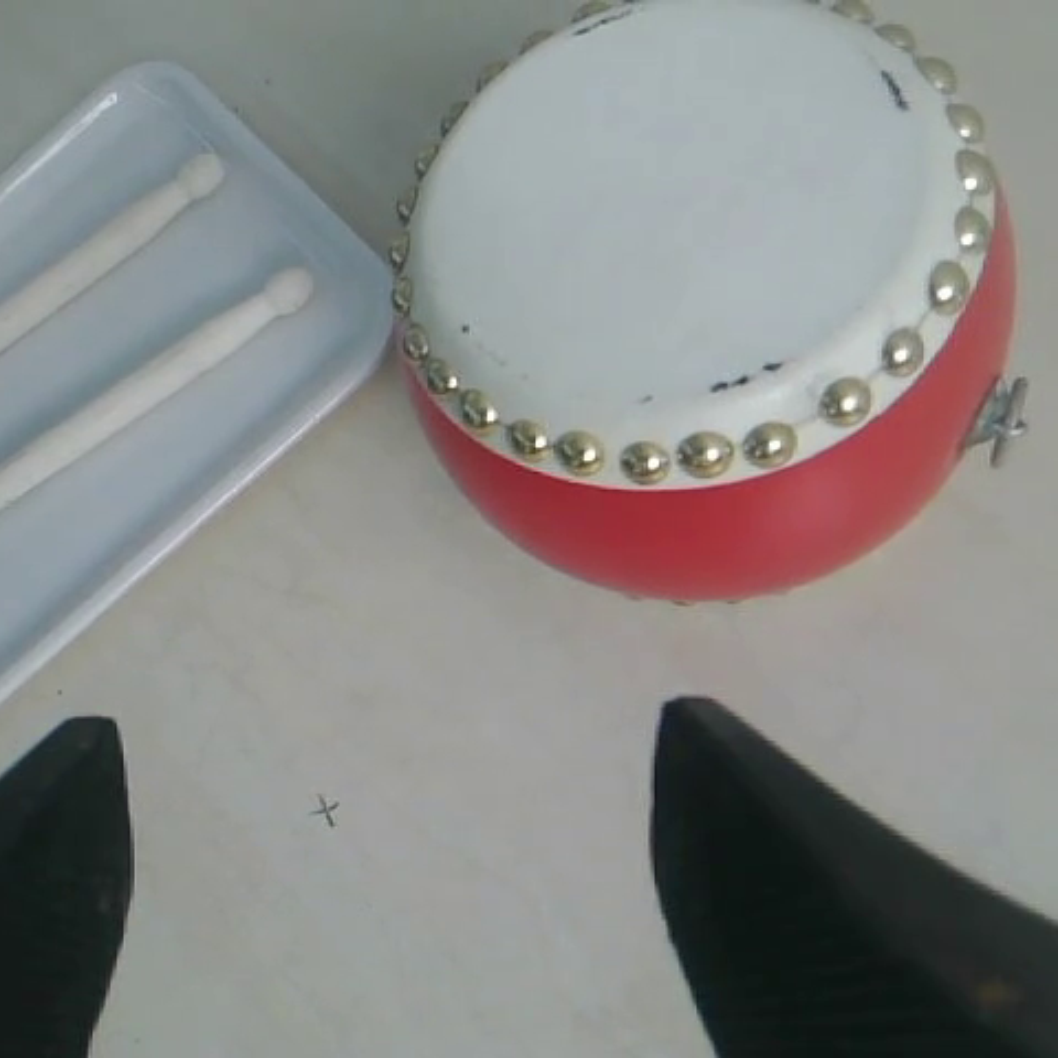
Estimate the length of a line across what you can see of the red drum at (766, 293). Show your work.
Actual span ≈ 12.3 cm
Edge pixels: (404, 321), (1015, 274)
Span in pixels = √((1015 - 404)² + (321 - 274)²) = 613 px
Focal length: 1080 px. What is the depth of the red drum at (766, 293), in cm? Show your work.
Distance from the camera = focal length · actual span / span in pixels = 1080 · 12.3 / 613 = 21.7 cm
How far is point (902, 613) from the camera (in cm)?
27.3
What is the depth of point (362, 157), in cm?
39.0
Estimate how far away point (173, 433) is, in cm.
37.7
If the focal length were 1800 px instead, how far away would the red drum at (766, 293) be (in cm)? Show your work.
Distance from the camera = focal length · actual span / span in pixels = 1800 · 12.3 / 613 = 36.1 cm
